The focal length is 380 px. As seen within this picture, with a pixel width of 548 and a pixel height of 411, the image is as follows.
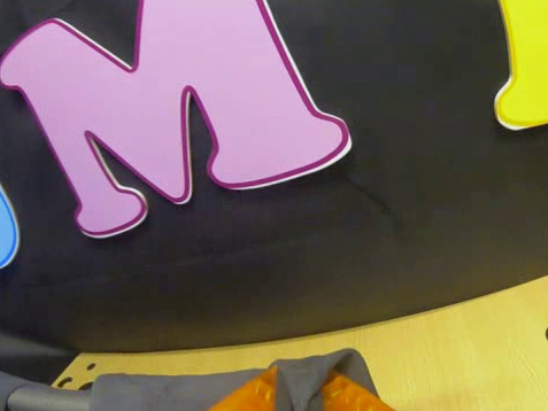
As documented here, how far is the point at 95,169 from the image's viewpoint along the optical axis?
0.397m

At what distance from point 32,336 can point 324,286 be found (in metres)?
0.685

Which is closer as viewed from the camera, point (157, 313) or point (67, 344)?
point (157, 313)

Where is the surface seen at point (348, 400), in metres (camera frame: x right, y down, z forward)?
(0.025, 0.077, 0.111)

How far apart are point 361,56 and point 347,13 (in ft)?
0.161

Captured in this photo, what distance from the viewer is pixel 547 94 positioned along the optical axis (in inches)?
11.53

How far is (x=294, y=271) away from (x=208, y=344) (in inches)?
10.58

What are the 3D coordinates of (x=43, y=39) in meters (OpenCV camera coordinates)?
(-0.268, -0.217, 0.322)

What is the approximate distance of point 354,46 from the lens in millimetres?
303

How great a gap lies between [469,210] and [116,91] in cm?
42.0

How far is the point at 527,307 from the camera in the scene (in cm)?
41.8

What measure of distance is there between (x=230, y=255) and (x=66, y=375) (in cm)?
61.4

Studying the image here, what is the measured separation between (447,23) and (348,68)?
11.0cm

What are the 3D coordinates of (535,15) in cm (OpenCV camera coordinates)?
(25.7, -21.8, 24.9)

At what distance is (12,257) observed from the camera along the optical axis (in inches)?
19.14

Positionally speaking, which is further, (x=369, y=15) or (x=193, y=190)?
(x=193, y=190)

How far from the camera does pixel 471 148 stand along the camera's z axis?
34.2 centimetres

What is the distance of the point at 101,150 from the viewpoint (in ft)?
1.262

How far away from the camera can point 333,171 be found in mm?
372

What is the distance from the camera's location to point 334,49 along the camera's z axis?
30.6 centimetres

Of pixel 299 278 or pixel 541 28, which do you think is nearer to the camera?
pixel 541 28

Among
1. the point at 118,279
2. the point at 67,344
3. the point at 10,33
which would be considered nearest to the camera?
the point at 10,33

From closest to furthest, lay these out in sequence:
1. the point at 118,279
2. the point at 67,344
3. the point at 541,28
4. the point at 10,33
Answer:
the point at 541,28
the point at 10,33
the point at 118,279
the point at 67,344
